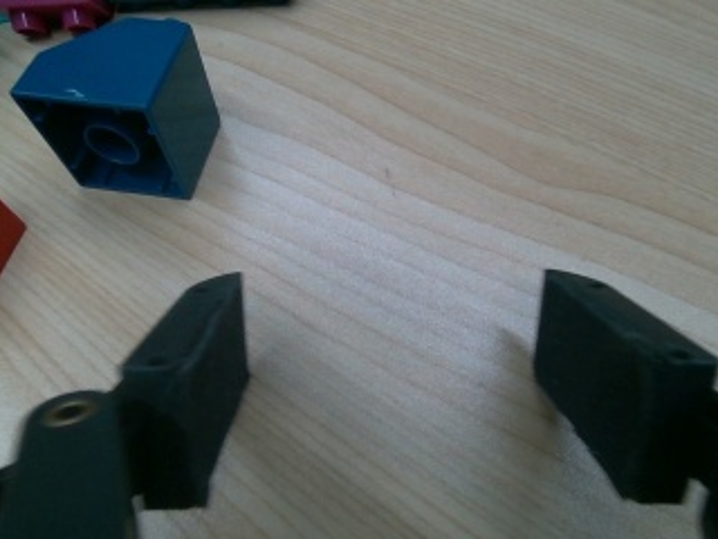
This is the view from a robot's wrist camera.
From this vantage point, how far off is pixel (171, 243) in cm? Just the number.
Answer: 12.0
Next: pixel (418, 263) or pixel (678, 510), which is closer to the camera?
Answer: pixel (678, 510)
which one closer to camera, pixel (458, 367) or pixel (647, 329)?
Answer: pixel (647, 329)
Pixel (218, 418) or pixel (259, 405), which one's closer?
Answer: pixel (218, 418)
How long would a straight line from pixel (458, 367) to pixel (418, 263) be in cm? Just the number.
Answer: 2.7
